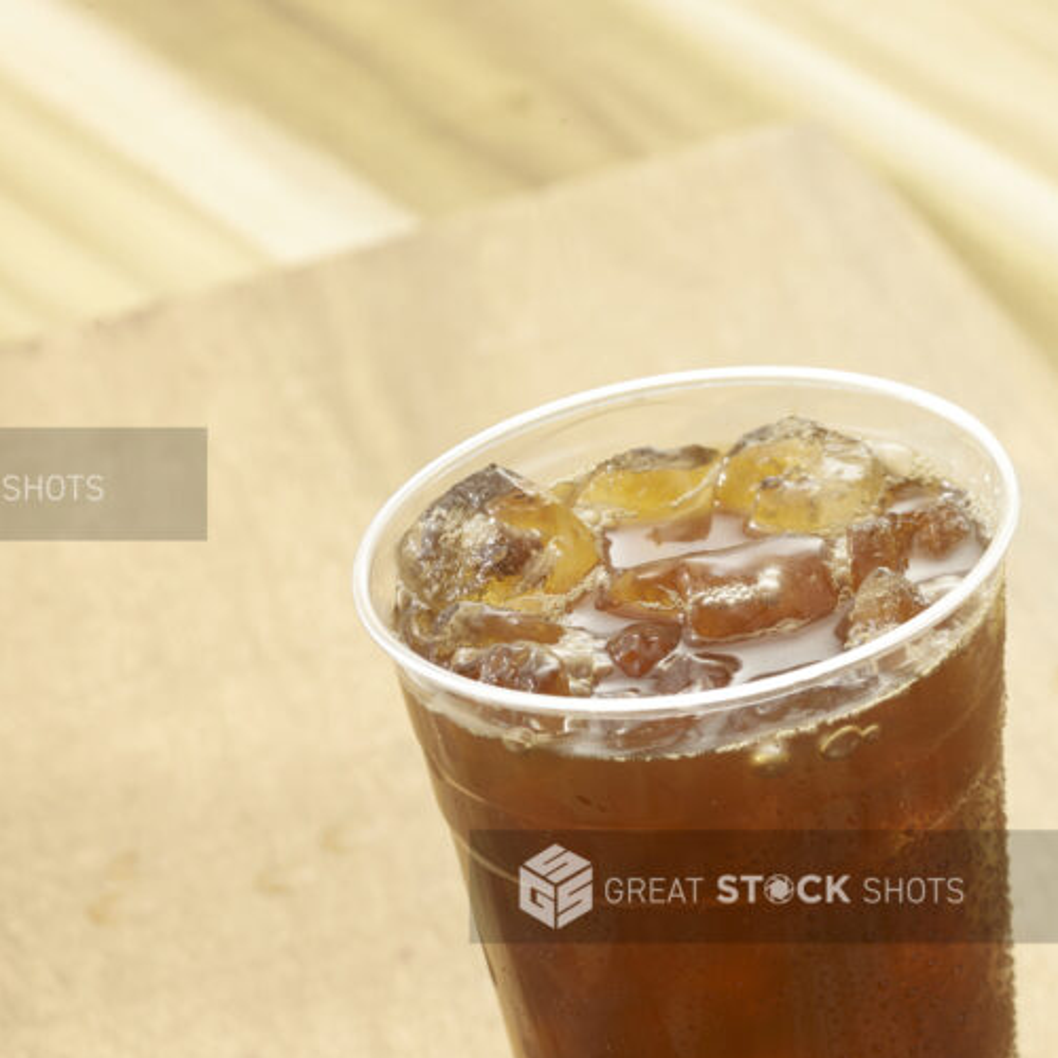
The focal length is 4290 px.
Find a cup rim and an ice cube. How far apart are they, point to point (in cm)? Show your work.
Cup rim: pixel (724, 690), depth: about 60.3 cm
Ice cube: pixel (731, 589), depth: about 63.0 cm
Difference across the image: about 1.6 cm
Depth difference = 63.0 - 60.3 = 2.7 cm
Distance = sqrt(difference across the image^2 + depth difference^2) = sqrt(1.6^2 + 2.7^2) = 3.1 cm
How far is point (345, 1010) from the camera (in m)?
0.802
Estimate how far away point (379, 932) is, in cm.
82.2
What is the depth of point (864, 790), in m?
0.627
